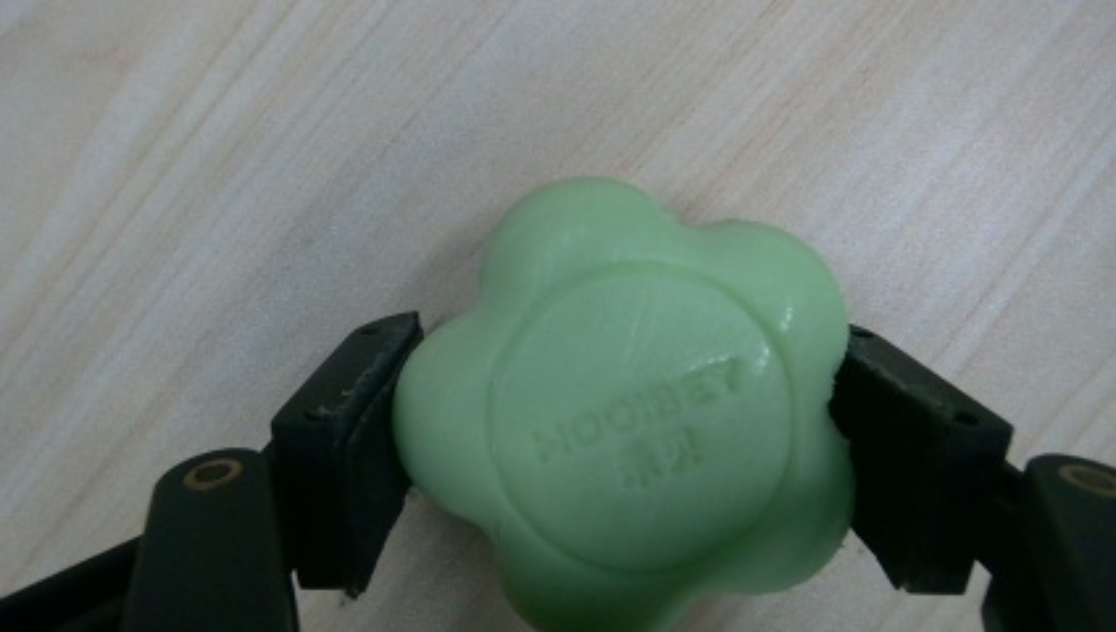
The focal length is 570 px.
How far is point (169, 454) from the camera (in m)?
0.11
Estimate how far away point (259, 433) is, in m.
0.11
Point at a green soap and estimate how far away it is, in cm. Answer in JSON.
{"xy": [614, 427], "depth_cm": 6.6}
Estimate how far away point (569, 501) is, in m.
0.07
